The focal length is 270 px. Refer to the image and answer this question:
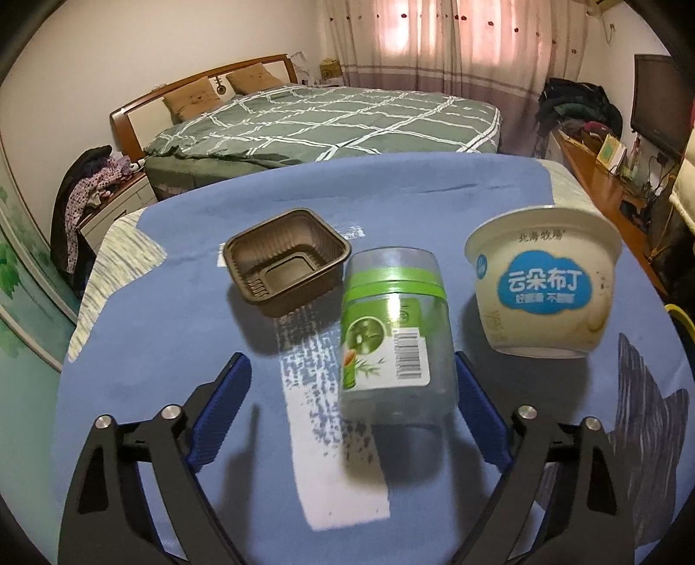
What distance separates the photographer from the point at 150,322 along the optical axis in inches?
6.29

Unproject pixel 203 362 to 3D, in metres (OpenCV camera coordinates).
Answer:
(-0.084, 0.045, 0.139)

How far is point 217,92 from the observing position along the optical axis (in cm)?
162.7

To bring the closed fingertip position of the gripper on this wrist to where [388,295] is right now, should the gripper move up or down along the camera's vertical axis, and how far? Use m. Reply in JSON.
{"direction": "up", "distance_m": 0.031}

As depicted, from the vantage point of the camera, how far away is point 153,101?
122.7cm

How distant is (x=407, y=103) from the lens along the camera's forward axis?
1336 millimetres

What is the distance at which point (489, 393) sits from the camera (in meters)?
0.074

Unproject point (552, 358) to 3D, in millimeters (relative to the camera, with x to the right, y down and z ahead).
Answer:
(124, 43, 120)

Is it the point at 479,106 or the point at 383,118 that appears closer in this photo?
the point at 383,118

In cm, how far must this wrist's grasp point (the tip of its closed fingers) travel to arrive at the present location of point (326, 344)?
1.7

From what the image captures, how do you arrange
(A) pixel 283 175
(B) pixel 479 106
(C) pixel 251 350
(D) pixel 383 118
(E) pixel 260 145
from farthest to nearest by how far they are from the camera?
(B) pixel 479 106 > (D) pixel 383 118 > (E) pixel 260 145 > (A) pixel 283 175 > (C) pixel 251 350

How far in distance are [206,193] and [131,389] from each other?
19.9cm

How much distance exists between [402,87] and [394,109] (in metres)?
1.658

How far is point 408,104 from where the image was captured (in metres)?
1.316

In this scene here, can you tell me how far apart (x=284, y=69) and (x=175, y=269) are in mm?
2953

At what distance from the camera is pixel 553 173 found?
0.792 ft

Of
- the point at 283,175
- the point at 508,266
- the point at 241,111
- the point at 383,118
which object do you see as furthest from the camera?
the point at 241,111

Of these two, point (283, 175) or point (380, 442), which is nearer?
point (380, 442)

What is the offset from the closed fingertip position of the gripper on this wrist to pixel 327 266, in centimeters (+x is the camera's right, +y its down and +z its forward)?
(-1.0, -4.6, 1.9)

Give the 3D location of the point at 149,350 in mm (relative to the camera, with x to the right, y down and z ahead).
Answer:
(-135, 44, 145)

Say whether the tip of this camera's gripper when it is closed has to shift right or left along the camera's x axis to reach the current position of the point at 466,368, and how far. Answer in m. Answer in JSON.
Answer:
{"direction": "right", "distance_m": 0.046}

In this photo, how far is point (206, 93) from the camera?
147.4 centimetres

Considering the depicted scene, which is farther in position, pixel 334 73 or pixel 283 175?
pixel 334 73

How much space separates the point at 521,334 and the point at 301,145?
3.058 ft

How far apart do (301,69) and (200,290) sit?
10.797 feet

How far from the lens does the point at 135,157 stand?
1.313 meters

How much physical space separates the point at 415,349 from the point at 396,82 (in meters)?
3.199
